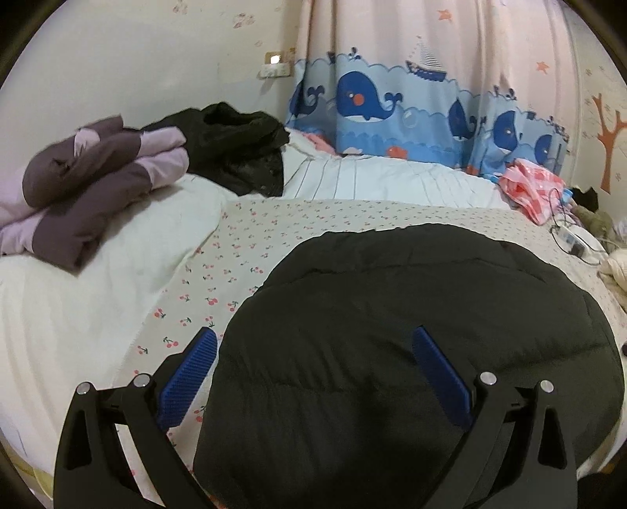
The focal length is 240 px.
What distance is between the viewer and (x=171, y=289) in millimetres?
283

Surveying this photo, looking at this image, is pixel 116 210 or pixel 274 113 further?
pixel 274 113

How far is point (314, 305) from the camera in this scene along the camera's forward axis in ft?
0.614

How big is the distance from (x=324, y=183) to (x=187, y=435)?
719 mm

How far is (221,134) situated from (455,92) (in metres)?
1.058

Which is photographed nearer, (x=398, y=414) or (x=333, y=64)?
(x=398, y=414)

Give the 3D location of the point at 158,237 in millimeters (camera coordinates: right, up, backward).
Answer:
(-228, 36, -297)

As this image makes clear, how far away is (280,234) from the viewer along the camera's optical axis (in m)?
0.473

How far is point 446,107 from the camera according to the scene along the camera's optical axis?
83.6 cm

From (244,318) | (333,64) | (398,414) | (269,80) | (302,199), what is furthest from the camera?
(269,80)

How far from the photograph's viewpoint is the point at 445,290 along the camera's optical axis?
0.172m

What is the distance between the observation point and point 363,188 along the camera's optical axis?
0.710 meters

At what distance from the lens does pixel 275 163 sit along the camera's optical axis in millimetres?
693

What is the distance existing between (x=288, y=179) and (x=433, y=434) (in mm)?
740

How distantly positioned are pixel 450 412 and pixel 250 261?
0.358 m

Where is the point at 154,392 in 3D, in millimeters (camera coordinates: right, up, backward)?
(-55, -45, -60)

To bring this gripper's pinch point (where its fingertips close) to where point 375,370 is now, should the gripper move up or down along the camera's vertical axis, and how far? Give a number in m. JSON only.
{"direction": "down", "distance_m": 0.032}

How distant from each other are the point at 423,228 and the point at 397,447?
0.718 ft

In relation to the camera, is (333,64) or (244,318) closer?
(244,318)

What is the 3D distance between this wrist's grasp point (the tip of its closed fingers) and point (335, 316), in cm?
4.7

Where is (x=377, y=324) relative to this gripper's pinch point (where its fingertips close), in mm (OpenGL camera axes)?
(44, -9, -31)

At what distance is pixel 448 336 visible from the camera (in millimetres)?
138

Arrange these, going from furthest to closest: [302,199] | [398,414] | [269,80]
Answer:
[269,80], [302,199], [398,414]

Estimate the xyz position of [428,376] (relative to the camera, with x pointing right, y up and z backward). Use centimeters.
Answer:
(4.9, -4.9, -8.8)

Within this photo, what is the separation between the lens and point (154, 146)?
0.288 m

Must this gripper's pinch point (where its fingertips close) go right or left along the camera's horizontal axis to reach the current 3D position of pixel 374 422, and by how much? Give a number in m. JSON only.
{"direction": "right", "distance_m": 0.033}

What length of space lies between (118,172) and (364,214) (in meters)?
0.524
